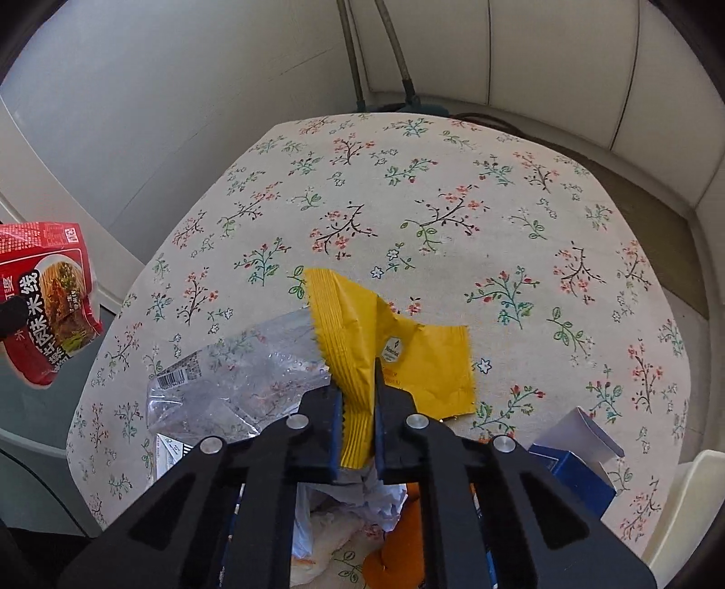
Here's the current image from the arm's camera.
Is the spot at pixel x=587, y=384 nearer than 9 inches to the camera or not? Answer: Yep
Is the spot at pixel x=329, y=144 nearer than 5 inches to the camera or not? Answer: Nope
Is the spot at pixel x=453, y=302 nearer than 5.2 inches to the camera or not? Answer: Nope
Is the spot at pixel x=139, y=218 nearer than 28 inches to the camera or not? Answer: Yep
